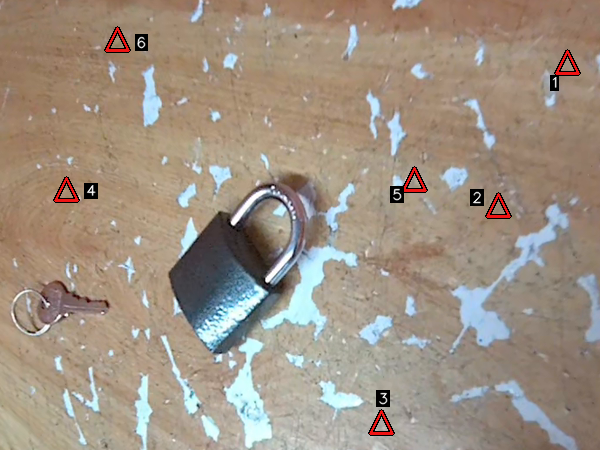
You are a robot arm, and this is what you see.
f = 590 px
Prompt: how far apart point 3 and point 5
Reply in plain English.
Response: My estimate is 6.4 cm.

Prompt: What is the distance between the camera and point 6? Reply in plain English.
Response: I'd say 24.0 cm.

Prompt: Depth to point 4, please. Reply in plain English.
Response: Approximately 24.8 cm.

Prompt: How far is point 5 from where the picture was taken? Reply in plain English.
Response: It's roughly 16.4 cm from the lens.

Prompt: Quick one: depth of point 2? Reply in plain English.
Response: Estimated at 15.0 cm.

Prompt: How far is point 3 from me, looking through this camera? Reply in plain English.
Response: Roughly 15.8 cm from the viewpoint.

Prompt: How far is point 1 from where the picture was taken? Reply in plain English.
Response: Depth: 14.6 cm.

